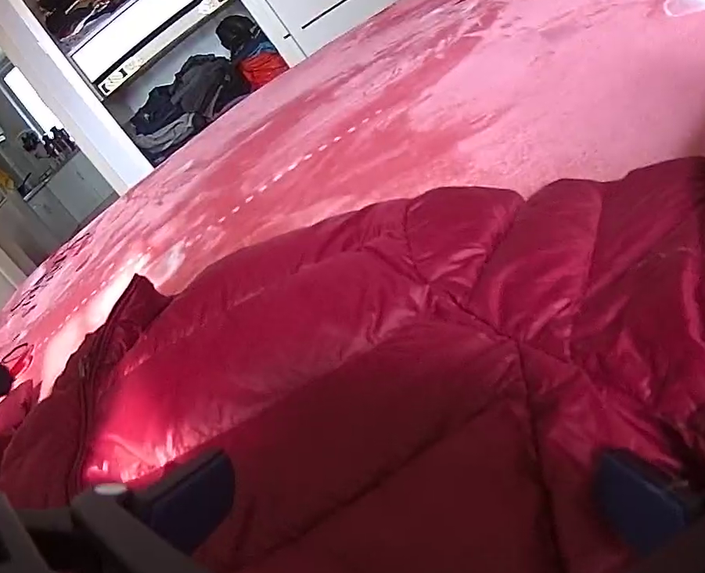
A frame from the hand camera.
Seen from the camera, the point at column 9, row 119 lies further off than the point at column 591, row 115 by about 3.86 m.
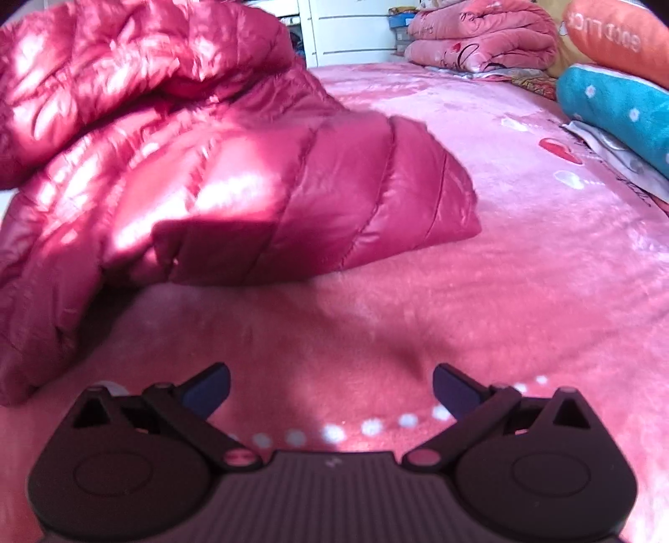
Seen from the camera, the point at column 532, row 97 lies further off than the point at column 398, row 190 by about 0.40 m.
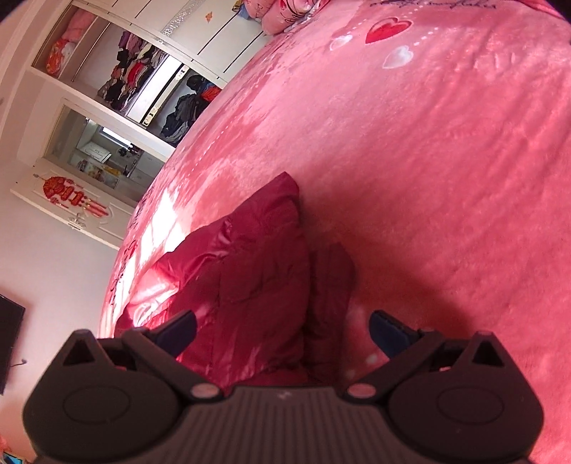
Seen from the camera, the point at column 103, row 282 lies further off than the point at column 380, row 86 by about 1.71 m.
